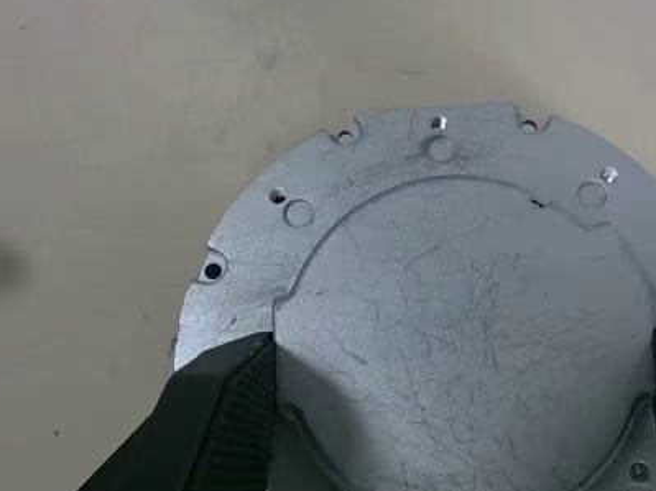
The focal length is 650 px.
In camera coordinates, the lid at (462, 363) has a depth of 9 cm.
The spot at pixel (452, 69) and the lid at (462, 363) are 9 cm apart.
The scene depth at the spot at pixel (378, 360) is 9 cm.
